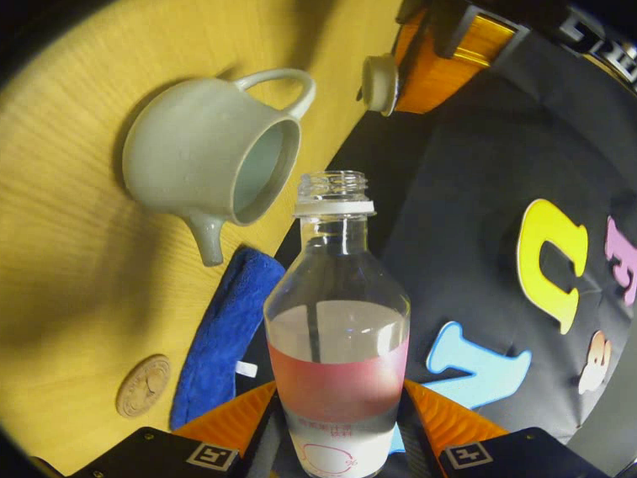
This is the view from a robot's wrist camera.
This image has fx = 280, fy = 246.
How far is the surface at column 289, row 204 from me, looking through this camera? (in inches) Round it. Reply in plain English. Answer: The z-distance from the camera to the surface at column 289, row 204 is 18 in.
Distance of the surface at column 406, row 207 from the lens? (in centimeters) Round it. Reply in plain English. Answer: The camera sees the surface at column 406, row 207 at a depth of 52 cm.
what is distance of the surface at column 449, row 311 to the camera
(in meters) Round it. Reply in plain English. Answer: The surface at column 449, row 311 has a depth from the camera of 0.46 m.
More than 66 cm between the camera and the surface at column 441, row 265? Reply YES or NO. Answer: NO.
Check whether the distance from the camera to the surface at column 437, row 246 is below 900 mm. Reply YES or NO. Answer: YES.
